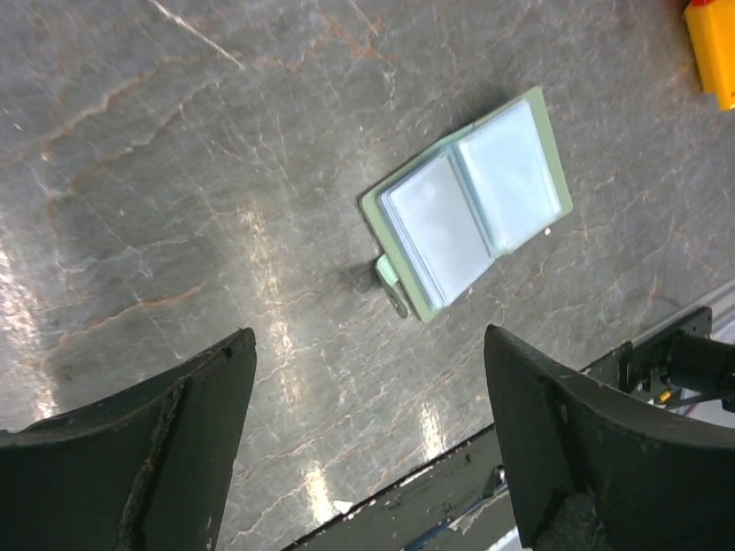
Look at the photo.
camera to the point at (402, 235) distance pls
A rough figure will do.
29 cm
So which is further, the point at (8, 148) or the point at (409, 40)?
The point at (409, 40)
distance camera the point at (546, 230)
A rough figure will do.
39 cm
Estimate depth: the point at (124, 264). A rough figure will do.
22 cm
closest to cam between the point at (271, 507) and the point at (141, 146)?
The point at (141, 146)
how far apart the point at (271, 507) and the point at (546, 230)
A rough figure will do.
30 cm
